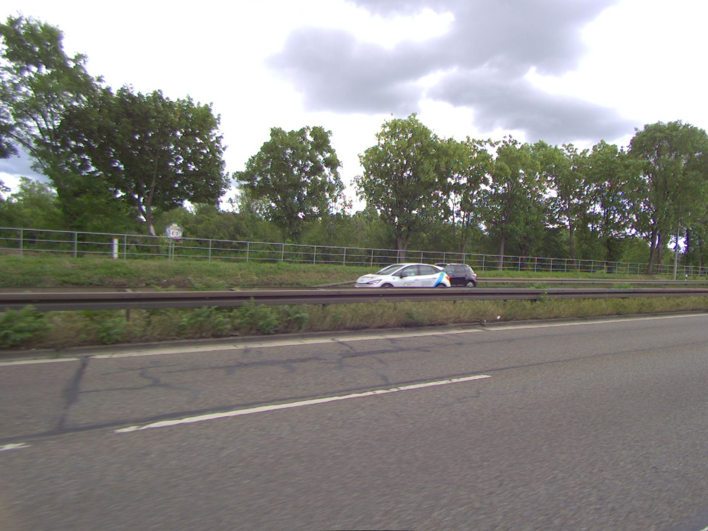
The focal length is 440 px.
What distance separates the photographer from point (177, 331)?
810cm

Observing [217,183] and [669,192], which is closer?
[217,183]

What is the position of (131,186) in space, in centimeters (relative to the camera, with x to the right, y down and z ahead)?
(-1543, -526, 3090)

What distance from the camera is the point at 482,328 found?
10.3 meters

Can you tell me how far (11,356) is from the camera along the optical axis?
6.61 meters

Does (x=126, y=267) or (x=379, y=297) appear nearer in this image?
(x=379, y=297)

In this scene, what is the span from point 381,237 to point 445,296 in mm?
28088

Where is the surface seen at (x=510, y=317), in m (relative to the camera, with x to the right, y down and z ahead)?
(4.33, 1.37, 11.84)

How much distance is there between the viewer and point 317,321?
30.7ft

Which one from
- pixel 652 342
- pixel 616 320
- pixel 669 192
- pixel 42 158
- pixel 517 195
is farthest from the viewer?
pixel 669 192

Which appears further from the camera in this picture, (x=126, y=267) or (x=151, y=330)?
(x=126, y=267)

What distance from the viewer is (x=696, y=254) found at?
61.4 metres

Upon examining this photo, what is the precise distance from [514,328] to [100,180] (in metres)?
23.6

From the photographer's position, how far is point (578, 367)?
650 cm

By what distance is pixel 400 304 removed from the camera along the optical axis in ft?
33.7

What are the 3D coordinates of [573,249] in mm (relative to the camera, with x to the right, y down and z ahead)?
(27399, -1910, 53307)

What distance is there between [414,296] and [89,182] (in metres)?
22.0

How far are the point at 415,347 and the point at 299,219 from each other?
79.1 ft

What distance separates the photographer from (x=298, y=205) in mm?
29022

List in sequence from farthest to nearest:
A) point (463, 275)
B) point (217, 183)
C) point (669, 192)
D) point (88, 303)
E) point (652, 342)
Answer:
point (669, 192) > point (217, 183) > point (463, 275) > point (652, 342) > point (88, 303)

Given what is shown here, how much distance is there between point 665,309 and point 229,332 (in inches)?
614

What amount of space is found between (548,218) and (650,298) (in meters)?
39.3

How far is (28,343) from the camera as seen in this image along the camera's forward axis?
689 cm
